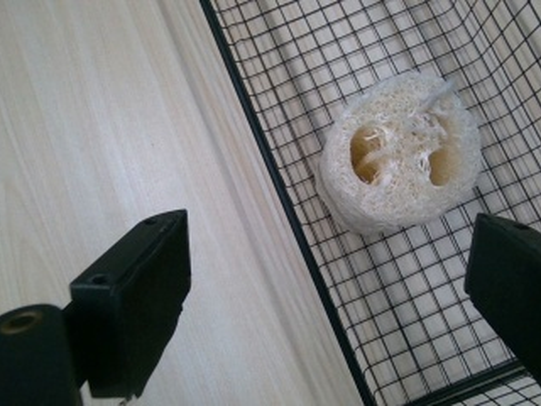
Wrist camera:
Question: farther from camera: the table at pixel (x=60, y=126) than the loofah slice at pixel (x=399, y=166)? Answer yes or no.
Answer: Yes.

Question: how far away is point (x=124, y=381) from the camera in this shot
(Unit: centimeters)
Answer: Approximately 6.9 centimeters.

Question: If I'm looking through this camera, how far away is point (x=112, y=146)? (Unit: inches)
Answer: Approximately 9.9 inches.

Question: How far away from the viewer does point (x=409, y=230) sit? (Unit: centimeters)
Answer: Approximately 22.0 centimeters.

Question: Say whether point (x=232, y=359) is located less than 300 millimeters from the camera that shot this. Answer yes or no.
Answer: Yes.

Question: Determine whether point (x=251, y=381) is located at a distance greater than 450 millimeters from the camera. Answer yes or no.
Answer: No.

